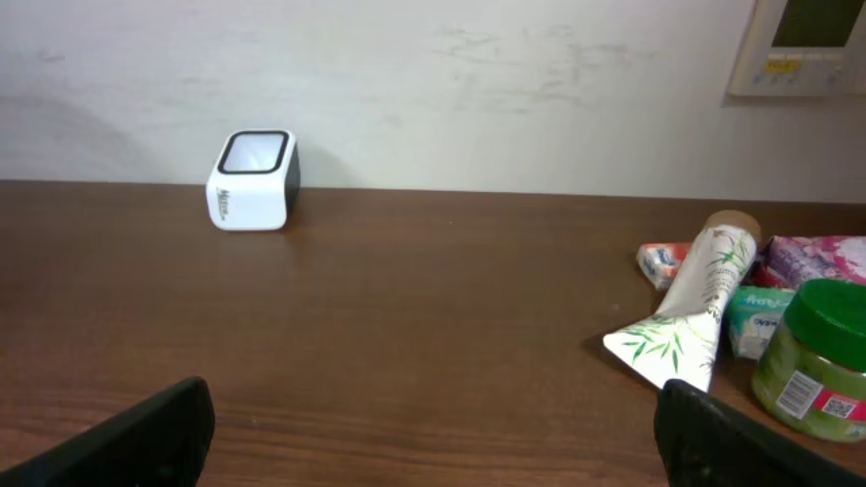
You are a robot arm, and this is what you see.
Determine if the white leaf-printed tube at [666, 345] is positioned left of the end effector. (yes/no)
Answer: no
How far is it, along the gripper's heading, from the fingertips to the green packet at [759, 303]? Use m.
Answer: Still 0.234 m.
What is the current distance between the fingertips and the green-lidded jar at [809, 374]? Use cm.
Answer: It measures 29.3 cm.
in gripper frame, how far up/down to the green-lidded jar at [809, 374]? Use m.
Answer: It's 0.112 m down.
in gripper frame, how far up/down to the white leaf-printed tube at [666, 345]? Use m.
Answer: You'd move 0.127 m down.
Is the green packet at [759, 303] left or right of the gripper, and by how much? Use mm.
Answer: 270 mm right, more or less.
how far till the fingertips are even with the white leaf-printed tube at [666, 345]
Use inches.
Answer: Roughly 7.3 in ahead of the tips.
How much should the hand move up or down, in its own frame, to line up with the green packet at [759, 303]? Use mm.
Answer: The gripper should go 122 mm down.
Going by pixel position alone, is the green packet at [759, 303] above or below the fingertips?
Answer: The green packet at [759, 303] appears above the fingertips in the image.
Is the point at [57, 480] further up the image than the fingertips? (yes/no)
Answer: No.
